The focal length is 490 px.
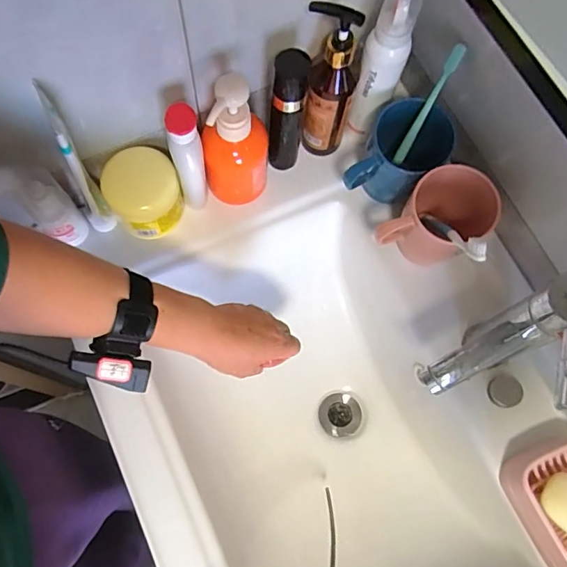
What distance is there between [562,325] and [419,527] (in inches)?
12.27

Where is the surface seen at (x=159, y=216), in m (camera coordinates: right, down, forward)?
(-0.135, -0.072, 0.526)

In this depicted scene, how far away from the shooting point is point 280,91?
1.627ft

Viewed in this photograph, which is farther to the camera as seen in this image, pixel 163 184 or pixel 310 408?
pixel 310 408

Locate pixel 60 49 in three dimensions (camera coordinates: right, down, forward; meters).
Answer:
(-0.184, -0.192, 0.406)

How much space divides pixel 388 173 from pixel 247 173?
15.5 cm

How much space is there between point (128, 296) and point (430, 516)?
44.7 cm

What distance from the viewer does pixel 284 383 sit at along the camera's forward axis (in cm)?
66.7

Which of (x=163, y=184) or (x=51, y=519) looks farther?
(x=163, y=184)

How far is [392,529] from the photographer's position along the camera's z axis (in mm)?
579

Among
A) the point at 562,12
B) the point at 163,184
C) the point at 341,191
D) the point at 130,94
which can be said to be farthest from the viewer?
the point at 341,191

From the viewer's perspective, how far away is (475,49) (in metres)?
0.506

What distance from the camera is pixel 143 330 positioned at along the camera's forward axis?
40.7 centimetres

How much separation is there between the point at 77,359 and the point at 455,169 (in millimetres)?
404

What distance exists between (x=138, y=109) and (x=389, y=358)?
1.409 ft

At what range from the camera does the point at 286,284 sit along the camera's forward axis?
26.17 inches

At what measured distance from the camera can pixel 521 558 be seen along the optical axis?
512 millimetres

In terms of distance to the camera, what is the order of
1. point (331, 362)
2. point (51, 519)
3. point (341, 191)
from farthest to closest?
point (331, 362) > point (341, 191) > point (51, 519)

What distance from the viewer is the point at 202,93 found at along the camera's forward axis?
20.25 inches

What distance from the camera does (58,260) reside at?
374 mm

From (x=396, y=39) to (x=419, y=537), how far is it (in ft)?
1.758

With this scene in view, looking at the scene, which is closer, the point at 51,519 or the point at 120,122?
the point at 51,519

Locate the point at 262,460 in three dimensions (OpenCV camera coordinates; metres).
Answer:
(-0.028, 0.238, 0.635)
